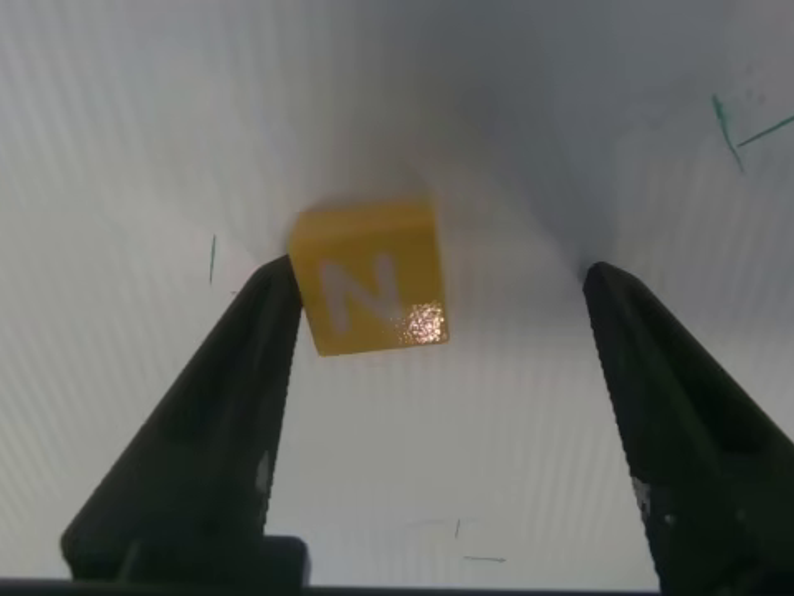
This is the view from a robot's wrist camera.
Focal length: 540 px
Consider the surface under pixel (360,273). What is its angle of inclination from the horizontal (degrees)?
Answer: 3
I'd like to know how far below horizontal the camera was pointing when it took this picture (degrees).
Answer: 60
